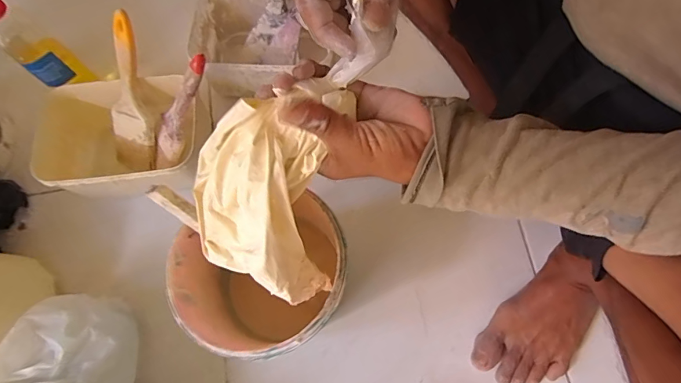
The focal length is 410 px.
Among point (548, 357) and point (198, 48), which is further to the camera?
point (198, 48)

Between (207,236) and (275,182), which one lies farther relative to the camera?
(207,236)

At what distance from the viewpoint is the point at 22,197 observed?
596mm

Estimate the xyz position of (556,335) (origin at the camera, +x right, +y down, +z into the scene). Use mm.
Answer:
(253, 169, 464)

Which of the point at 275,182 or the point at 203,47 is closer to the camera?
the point at 275,182

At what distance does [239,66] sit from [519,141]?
395 millimetres

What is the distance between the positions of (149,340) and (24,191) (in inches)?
11.29

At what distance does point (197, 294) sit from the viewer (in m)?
0.420

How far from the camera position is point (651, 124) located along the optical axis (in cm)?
29.3

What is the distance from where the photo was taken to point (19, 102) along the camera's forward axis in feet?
2.213

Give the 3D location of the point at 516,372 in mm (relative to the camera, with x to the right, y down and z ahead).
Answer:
(206, 212, 467)

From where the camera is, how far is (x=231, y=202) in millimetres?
325

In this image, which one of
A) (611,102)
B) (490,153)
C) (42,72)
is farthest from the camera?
(42,72)

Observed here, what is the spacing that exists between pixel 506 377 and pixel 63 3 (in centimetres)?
92.6

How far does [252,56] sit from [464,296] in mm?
456

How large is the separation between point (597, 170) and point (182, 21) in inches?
26.89

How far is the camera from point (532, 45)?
362 millimetres

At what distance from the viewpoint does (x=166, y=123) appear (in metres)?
0.564

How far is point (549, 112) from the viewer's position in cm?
36.8

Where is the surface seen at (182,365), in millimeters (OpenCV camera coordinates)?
(-195, 216, 525)

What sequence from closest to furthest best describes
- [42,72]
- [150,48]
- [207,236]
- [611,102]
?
[611,102]
[207,236]
[42,72]
[150,48]

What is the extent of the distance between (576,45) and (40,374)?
595mm

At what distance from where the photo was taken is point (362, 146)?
0.271 metres
